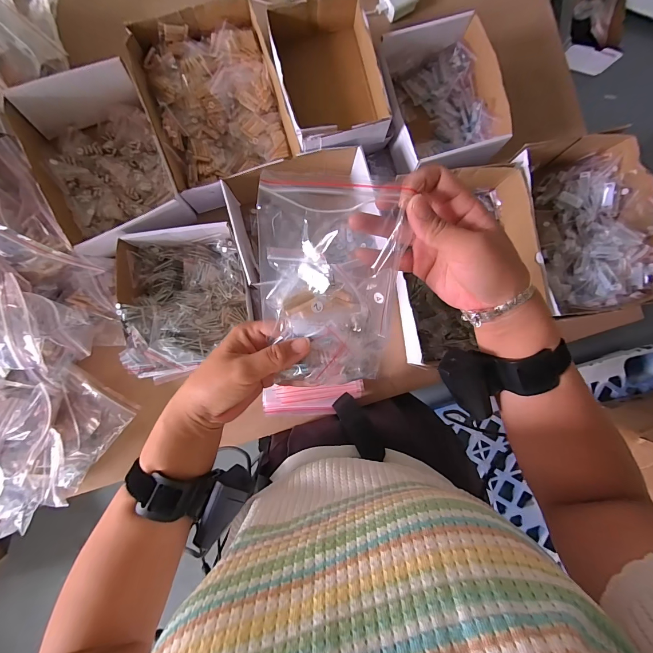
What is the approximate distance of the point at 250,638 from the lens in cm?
16.6

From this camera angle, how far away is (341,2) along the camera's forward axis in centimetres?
48.0

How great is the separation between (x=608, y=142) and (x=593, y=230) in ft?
0.472

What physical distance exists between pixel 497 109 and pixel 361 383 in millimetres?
512

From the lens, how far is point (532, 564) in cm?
17.0

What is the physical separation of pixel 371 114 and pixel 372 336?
41.4 cm

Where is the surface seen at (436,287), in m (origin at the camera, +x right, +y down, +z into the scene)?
(0.100, -0.036, 0.289)

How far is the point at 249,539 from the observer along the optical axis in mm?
233

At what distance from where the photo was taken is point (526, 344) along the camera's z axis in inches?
10.30

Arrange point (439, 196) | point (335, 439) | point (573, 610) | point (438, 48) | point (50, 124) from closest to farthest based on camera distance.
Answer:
point (573, 610), point (439, 196), point (335, 439), point (50, 124), point (438, 48)

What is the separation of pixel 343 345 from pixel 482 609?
19.3 cm

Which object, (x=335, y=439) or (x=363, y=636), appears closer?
(x=363, y=636)

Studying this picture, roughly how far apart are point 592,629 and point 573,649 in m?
0.034

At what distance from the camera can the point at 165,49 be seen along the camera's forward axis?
1.722ft

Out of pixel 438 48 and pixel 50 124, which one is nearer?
pixel 50 124

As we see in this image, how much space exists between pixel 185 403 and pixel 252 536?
11.7 cm

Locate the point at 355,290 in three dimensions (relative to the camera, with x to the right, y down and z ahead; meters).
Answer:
(0.026, -0.032, 0.286)

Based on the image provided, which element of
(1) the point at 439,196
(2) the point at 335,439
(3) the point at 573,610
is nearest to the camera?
(3) the point at 573,610

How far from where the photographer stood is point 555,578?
0.540ft

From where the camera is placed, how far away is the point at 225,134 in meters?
0.566

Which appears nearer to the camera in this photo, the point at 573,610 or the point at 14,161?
the point at 573,610

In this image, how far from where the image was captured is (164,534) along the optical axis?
0.284 meters

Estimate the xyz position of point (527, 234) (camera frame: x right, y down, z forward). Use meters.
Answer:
(0.330, -0.150, 0.515)
